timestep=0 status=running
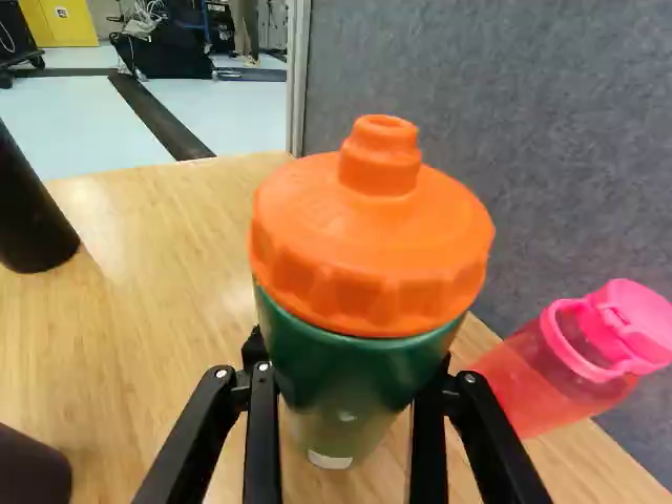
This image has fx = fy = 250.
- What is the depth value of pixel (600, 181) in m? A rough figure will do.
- about 0.21 m
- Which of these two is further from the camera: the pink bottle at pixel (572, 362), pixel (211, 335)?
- pixel (211, 335)
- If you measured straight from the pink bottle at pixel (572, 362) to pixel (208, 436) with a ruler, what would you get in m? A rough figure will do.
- about 0.17 m
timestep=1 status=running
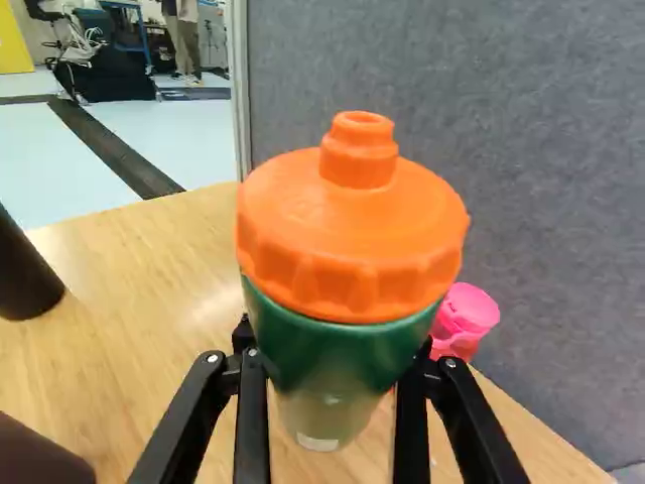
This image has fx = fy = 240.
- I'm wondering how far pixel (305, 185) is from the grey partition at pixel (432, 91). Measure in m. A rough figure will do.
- about 0.30 m
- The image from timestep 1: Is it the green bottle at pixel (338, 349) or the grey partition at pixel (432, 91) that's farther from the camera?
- the grey partition
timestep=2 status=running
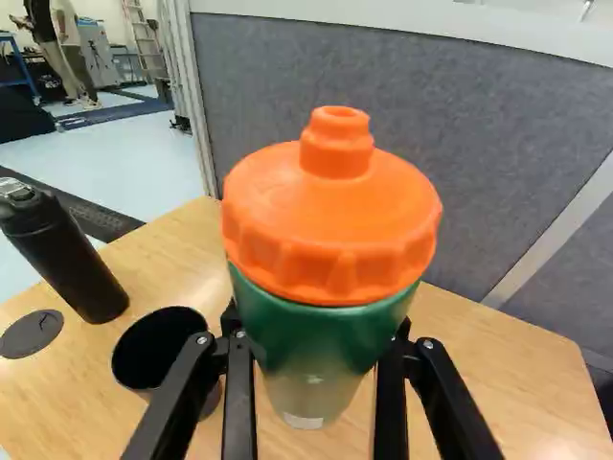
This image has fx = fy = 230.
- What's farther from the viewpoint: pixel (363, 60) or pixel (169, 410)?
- pixel (363, 60)
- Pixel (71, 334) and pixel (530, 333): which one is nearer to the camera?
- pixel (71, 334)
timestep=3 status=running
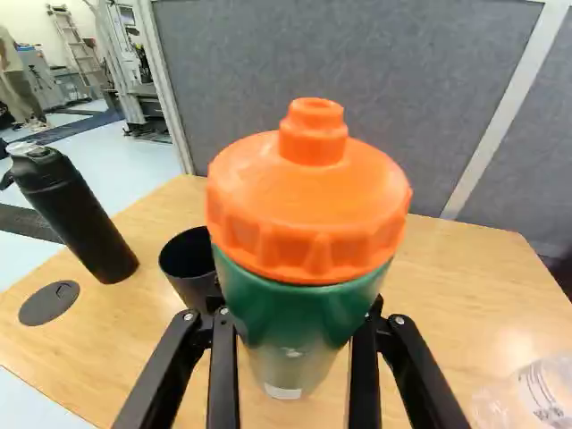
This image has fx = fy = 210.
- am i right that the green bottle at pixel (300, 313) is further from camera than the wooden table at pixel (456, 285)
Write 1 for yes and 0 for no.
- 0
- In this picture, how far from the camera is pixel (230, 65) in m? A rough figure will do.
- about 0.54 m
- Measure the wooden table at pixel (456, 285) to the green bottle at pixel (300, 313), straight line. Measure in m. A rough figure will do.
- about 0.50 m
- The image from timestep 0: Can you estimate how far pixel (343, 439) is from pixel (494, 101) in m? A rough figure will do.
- about 0.33 m
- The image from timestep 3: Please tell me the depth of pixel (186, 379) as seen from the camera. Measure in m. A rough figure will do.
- about 0.11 m
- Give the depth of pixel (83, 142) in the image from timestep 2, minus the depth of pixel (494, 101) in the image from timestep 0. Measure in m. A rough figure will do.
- 2.41 m
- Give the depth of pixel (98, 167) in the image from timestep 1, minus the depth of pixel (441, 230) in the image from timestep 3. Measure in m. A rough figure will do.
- 1.25 m
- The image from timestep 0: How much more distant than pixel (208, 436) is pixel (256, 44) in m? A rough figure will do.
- about 3.92 m
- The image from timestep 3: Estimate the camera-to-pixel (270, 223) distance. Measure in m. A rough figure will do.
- about 0.05 m
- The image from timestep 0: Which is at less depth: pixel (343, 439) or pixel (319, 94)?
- pixel (343, 439)
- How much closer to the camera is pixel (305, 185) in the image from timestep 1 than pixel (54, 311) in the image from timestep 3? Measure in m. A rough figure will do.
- 0.30 m
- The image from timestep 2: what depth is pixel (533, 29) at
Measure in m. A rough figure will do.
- about 0.29 m
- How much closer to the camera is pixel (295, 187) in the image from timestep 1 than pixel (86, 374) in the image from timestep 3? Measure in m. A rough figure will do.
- 0.23 m
